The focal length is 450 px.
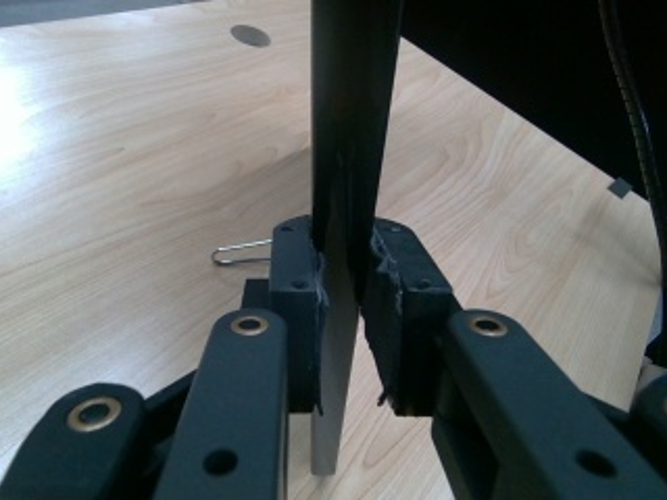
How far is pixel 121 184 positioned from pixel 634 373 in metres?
0.43

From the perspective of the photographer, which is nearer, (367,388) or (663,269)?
(367,388)

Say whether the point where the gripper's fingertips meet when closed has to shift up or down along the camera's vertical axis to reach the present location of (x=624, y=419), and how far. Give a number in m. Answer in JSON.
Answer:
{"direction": "down", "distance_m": 0.022}

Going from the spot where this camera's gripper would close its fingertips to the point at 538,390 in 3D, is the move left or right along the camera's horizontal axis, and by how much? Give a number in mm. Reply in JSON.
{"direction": "right", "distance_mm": 27}

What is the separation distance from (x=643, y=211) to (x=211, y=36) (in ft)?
1.82

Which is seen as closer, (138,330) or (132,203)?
(138,330)

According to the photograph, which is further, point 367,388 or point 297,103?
point 297,103

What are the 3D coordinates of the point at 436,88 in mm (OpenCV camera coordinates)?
(134, -213, 608)

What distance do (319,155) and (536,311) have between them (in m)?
0.36

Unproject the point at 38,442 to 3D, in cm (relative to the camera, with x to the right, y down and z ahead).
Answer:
(-3.6, 2.3, 5.2)

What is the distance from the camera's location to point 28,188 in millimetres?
290

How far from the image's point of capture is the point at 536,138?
2.001ft

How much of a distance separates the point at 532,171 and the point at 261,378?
554mm

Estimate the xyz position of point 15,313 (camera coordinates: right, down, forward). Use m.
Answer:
(-0.178, 0.036, 0.237)

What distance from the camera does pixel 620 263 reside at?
1.603 feet

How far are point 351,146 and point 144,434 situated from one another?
5.8cm

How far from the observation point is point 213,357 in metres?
0.07

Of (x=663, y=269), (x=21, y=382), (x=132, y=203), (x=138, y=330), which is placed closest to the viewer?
(x=21, y=382)

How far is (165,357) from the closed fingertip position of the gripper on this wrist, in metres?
0.18

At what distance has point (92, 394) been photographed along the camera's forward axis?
6.0 centimetres

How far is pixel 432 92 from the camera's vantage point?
0.59m

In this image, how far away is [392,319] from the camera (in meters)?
0.09

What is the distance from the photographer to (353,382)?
0.944ft

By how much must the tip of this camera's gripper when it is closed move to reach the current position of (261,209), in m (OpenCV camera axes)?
(-0.057, -0.034, 0.243)

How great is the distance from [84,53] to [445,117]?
1.314 ft

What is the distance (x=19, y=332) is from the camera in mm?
232

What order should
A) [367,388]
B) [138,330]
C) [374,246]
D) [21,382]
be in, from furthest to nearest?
[367,388], [138,330], [21,382], [374,246]
